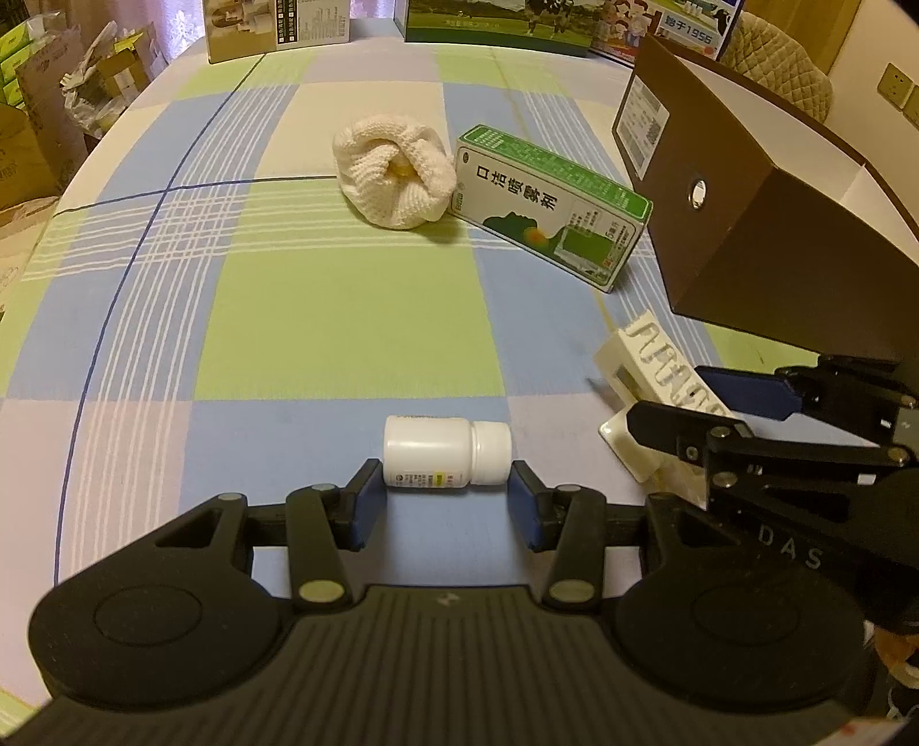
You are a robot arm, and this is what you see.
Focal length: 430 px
max dimension of the pill bottle near (425, 451)	0.05 metres
the white knitted cloth near (397, 174) depth value	0.22 metres
